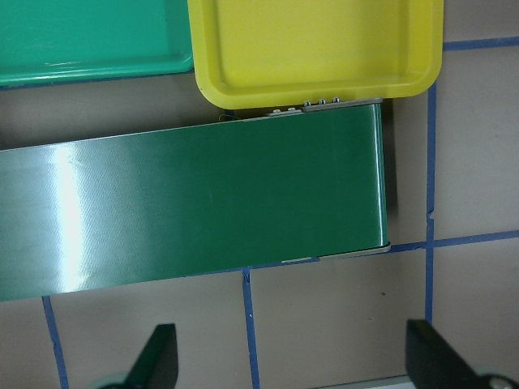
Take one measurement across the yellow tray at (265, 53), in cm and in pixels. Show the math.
True size ≈ 26.5 cm
Opposite edges: (194, 54), (441, 54)
Apparent size = 441 - 194 = 247 px
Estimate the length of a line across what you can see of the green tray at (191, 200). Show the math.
True size ≈ 14.8 cm
Opposite edges: (180, 129), (198, 272)
Apparent size = √((198 - 180)² + (272 - 129)²) = 144 px
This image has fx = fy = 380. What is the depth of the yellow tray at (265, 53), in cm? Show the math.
Depth = focal length · true size / apparent size = 380 · 26.5 / 247 = 40.8 cm
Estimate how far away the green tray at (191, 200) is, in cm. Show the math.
Depth = focal length · true size / apparent size = 380 · 14.8 / 144 = 39.1 cm
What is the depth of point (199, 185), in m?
0.376
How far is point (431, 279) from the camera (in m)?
0.500
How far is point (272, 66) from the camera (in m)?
0.423
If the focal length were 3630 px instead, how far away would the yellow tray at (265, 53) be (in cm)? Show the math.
Depth = focal length · true size / apparent size = 3630 · 26.5 / 247 = 389.5 cm
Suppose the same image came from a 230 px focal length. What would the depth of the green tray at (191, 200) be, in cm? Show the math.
Depth = focal length · true size / apparent size = 230 · 14.8 / 144 = 23.6 cm
